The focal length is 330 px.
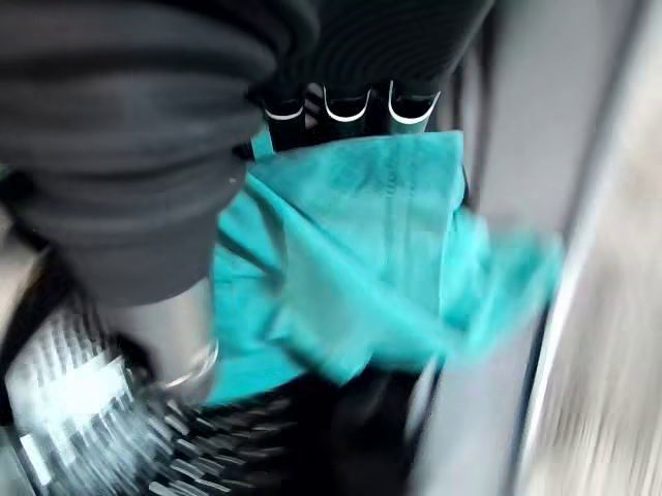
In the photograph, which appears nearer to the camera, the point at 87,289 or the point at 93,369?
the point at 87,289

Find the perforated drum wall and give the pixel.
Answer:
(93, 412)

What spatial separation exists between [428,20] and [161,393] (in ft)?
0.373

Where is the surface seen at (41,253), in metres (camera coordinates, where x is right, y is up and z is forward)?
(-0.064, 0.002, 0.077)

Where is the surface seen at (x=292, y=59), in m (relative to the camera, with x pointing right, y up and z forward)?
(-0.005, 0.040, 0.065)

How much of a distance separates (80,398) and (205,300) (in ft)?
0.147

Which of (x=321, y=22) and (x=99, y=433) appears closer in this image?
(x=321, y=22)

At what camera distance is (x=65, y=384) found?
0.277ft

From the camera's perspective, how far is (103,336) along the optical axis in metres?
0.084

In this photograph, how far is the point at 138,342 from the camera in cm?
8.1

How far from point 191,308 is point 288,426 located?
0.250 ft

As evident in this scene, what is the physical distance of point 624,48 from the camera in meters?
0.180

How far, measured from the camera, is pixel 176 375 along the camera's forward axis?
85 millimetres

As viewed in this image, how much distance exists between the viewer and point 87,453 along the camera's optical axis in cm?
9.2

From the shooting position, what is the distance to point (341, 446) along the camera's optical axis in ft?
0.391

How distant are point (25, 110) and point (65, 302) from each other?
0.057m

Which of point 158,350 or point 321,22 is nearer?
point 321,22

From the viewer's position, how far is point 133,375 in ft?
0.302
